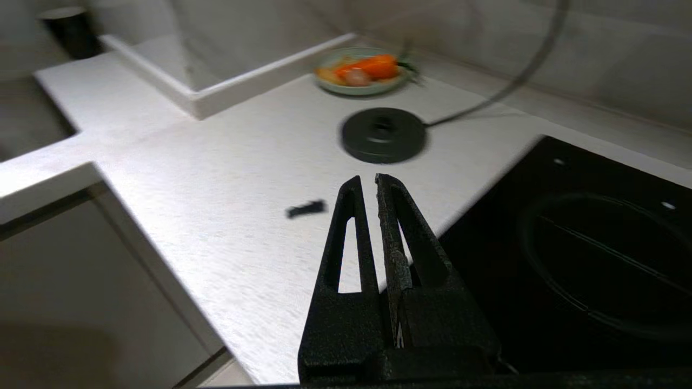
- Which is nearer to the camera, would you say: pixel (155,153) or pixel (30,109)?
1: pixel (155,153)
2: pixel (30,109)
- 1
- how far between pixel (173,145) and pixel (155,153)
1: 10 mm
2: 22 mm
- 2
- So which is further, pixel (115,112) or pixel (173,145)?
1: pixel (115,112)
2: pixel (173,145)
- 1
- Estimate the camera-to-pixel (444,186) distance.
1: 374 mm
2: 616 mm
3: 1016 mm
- 1
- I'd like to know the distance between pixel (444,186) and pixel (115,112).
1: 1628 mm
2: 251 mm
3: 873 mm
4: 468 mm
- 4
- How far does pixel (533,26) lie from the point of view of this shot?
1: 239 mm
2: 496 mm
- 2
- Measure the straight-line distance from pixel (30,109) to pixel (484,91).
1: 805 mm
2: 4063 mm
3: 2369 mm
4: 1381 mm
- 1
